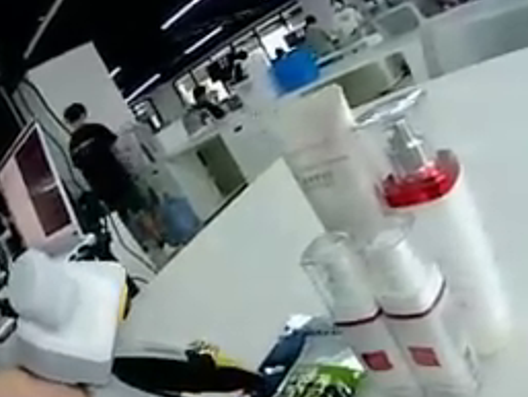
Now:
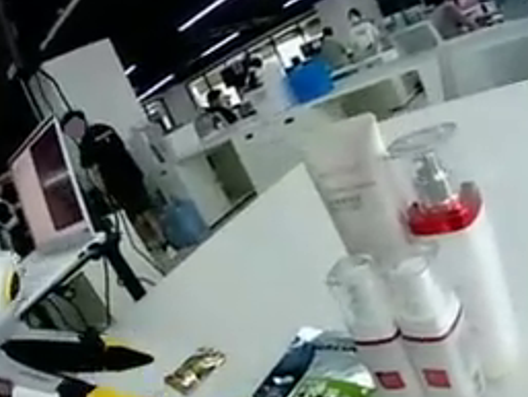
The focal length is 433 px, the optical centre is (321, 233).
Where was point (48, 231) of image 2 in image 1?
[39, 238]
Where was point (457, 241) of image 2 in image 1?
[434, 211]
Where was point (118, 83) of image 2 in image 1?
[104, 86]
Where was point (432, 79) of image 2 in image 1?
[416, 59]
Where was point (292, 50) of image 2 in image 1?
[276, 41]
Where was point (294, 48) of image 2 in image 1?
[278, 39]
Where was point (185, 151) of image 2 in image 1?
[175, 148]
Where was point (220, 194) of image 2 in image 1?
[213, 188]
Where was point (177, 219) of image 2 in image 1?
[171, 216]
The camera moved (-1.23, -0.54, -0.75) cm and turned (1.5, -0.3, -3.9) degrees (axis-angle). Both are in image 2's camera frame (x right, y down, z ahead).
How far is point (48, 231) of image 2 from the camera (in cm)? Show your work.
In image 1: (39, 238)
Lens distortion: too large to triangulate
Estimated depth ≈ 78.1 cm
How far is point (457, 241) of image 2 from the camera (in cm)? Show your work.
In image 1: (434, 211)
Lens distortion: small
Corrected for the turn = (434, 211) rotated by (-1.5, 0.3, 3.9) degrees = (437, 230)
Shift in x = 437 − 457 = -20 px
Pixels from centre = 437 − 321 = 116 px
Depth = (focal length × move right − pixels from centre × move ahead) / shift = (433 × (-1.23) − 116 × (-0.75)) / (-20) = (-532.59 − (-87)) / (-20) = -445.59 / (-20) = 22.3 cm
